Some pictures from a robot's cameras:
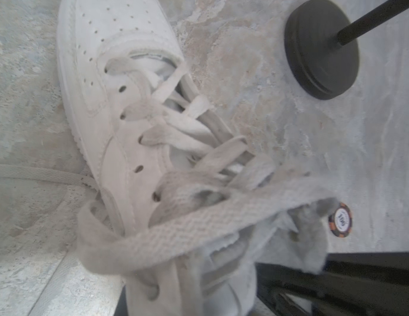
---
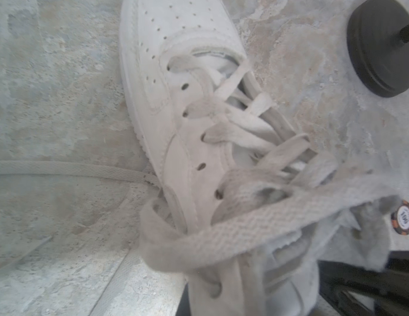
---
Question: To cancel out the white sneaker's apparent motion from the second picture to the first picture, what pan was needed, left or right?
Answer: left

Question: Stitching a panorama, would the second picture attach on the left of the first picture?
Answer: yes

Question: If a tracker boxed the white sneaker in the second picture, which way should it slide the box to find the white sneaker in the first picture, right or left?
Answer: left

